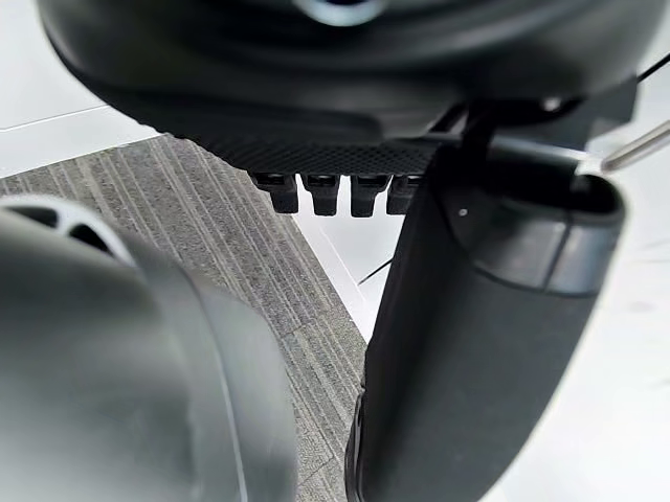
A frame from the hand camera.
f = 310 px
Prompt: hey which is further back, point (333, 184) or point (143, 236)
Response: point (143, 236)

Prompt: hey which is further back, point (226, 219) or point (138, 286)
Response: point (226, 219)

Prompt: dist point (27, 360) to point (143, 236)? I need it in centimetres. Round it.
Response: 57

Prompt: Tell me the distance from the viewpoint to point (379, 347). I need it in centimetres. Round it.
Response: 6

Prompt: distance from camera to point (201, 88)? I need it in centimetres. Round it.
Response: 5

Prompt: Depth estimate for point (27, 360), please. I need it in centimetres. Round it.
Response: 6

